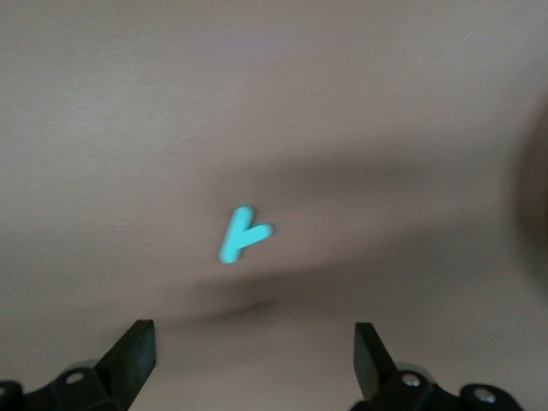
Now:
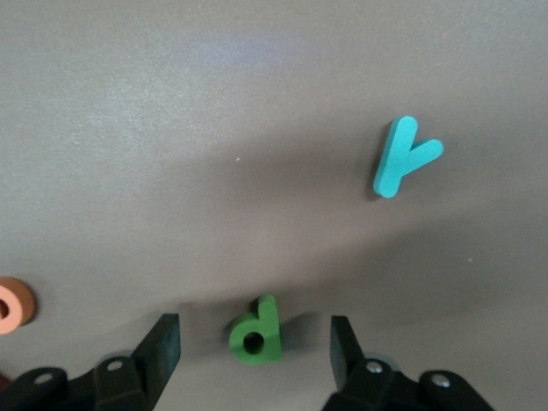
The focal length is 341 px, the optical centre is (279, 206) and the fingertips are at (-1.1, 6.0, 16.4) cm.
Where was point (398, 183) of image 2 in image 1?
[237, 252]
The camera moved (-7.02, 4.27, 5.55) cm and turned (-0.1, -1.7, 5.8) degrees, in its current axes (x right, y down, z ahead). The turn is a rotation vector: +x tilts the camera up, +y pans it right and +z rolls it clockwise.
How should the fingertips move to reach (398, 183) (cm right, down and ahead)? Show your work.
Same point in image 1: (237, 252)
Lens distortion: small
Corrected for the turn = (237, 252) rotated by (0.1, 1.7, -5.8) degrees = (252, 255)
Disparity in x = 252 - 398 = -146 px
Pixels from centre = 252 - 279 = -27 px
Depth = (focal length · move right - pixels from centre · move ahead) / disparity = (341 · (-7.02) - (-27) · 5.55) / (-146) = (-2393.82 - (-149.85)) / (-146) = -2243.97 / (-146) = 15.4 cm
Right of the camera = (x - centre x) · depth / focal length = (398 - 279) · 15.4 / 341 = 5.4 cm
Down from the camera = (y - centre y) · depth / focal length = (183 - 206) · 15.4 / 341 = -1.0 cm
From the fingertips = (right, down, depth) - fingertips = (5.4, -1.0, 15.4) - (-1.1, 6.0, 16.4) = (6.5, -7.0, -1.0) cm
Would closing now pinch that exact spot? no
